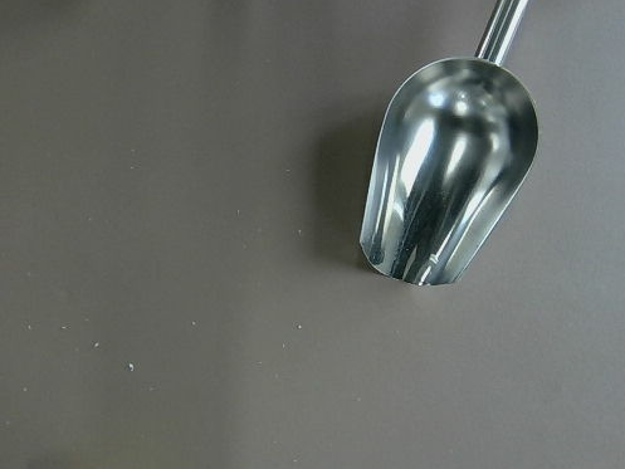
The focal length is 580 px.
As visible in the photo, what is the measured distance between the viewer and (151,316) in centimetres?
39.2

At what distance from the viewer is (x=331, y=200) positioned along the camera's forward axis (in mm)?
398

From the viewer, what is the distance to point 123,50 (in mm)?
402

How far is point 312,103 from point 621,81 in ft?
0.726

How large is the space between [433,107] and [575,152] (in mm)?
111

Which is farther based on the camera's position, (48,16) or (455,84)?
(48,16)

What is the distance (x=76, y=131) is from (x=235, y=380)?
0.658 ft

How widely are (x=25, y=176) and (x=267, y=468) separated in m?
0.253

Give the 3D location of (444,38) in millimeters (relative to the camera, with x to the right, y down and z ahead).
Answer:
(93, -139, 406)

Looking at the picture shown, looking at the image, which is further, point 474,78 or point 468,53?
point 468,53

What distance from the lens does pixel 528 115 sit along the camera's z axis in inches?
14.20

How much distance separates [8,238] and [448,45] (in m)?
0.329

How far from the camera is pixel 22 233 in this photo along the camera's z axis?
39.4 centimetres

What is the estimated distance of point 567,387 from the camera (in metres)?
0.394

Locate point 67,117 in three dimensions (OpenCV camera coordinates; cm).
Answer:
(-16.8, -8.0, 39.8)

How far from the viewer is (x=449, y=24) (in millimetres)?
407

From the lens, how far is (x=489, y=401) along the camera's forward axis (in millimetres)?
393

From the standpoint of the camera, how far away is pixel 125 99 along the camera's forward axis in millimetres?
400

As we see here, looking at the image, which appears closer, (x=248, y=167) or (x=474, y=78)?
(x=474, y=78)

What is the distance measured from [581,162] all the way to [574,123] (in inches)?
1.11

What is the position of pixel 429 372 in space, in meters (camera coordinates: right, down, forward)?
(0.079, 0.093, 0.393)
